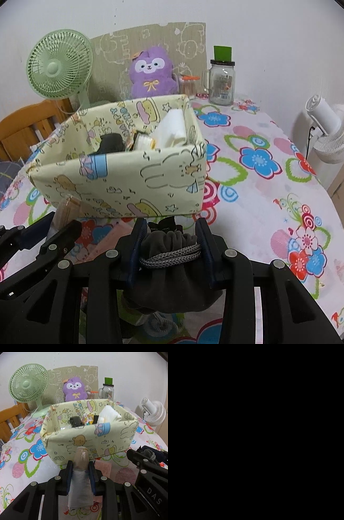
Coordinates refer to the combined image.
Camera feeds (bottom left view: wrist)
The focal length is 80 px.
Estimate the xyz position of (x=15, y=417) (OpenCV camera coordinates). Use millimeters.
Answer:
(-574, -177, 476)

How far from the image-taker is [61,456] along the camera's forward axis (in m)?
0.143

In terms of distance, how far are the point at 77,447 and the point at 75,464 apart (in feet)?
0.110

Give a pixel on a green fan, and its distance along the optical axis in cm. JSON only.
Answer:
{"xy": [28, 385], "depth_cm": 24.1}

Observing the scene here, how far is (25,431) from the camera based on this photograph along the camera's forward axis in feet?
0.985

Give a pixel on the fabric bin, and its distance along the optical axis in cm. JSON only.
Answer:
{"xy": [91, 442], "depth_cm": 13.5}

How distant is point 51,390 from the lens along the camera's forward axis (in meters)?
0.476

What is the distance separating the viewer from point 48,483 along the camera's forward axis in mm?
60

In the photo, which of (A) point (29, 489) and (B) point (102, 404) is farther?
(B) point (102, 404)

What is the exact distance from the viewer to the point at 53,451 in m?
0.129

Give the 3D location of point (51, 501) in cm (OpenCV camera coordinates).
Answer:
(-2.4, 4.8, 4.0)

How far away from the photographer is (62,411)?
23.5 cm

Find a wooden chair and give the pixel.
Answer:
(1, 424)

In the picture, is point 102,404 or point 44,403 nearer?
point 102,404

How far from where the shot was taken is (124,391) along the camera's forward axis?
1.841 ft

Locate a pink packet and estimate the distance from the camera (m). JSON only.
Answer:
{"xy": [103, 466], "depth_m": 0.164}

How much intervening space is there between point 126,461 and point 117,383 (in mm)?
628

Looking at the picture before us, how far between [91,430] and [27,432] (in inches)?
12.34

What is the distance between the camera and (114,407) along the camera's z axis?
21.4 cm

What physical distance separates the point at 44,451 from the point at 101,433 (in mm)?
174
